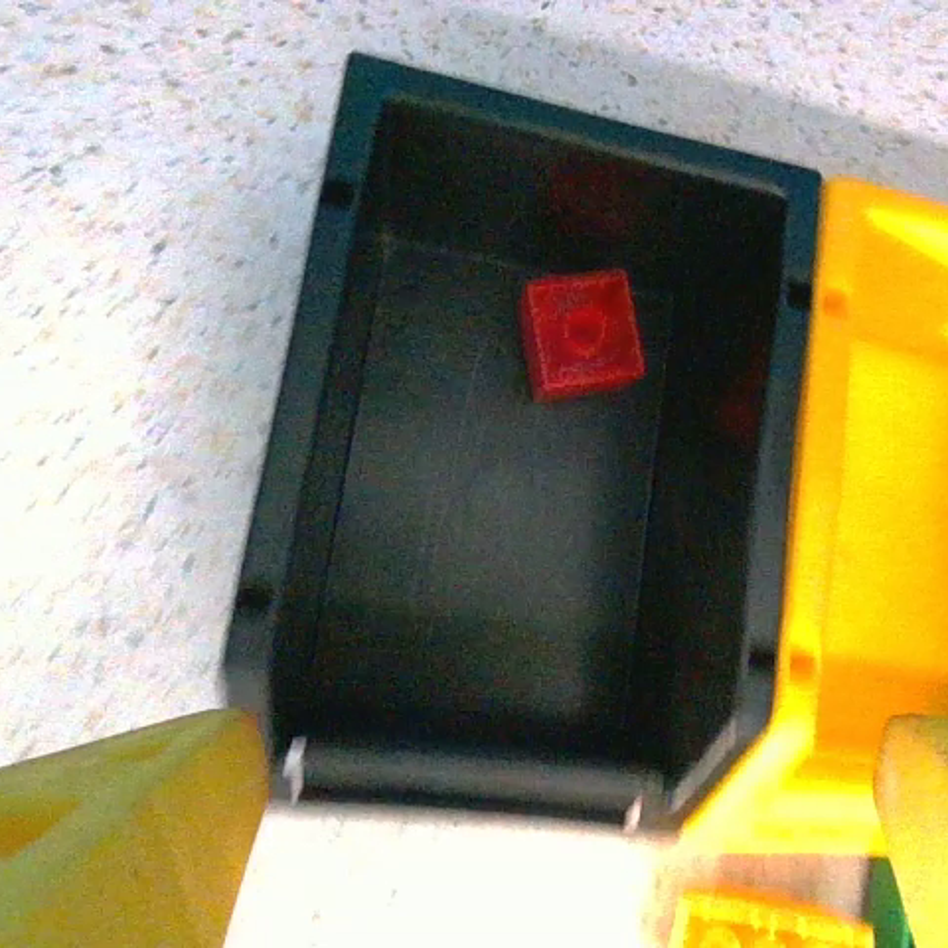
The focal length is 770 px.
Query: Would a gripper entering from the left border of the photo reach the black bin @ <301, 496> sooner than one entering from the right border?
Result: Yes
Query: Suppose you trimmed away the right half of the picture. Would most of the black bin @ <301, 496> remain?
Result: Yes
